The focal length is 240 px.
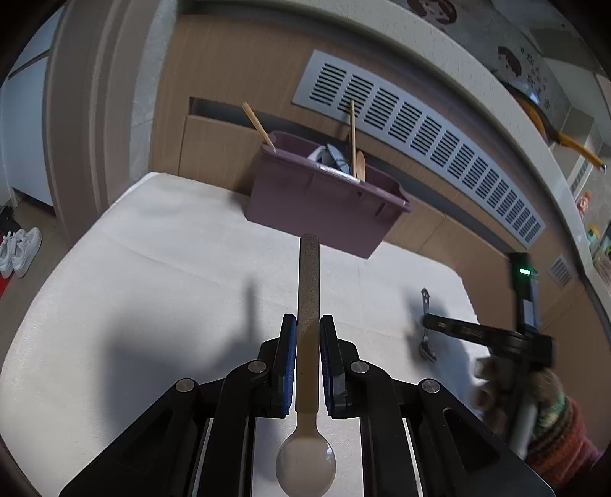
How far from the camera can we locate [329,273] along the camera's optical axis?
0.279 meters

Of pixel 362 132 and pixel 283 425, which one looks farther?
pixel 362 132

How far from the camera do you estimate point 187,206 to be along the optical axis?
10.37 inches

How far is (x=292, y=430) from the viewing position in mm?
142

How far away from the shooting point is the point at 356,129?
271 mm

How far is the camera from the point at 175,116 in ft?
0.830

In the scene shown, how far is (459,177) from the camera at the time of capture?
0.296 m

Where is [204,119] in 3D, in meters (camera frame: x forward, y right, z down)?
(0.264, -0.143, -0.192)

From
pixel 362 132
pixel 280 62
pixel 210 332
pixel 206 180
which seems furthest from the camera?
pixel 206 180

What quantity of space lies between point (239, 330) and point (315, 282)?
3.72 inches

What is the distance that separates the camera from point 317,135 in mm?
283

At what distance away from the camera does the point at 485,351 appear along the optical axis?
0.288 metres

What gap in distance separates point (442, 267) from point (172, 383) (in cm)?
46.9

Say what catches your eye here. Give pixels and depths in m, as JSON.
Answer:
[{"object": "dark spoon", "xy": [307, 291], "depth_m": 0.131}, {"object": "vent grille", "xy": [420, 130], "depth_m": 0.260}, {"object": "purple bin", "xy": [325, 199], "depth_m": 0.263}, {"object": "white cloth", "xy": [153, 291], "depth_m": 0.174}]

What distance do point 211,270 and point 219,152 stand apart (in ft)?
0.605

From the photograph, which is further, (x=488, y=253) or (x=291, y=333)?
(x=488, y=253)

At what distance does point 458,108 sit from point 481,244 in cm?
28.0

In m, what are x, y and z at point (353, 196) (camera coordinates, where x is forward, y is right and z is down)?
(0.257, 0.052, -0.069)
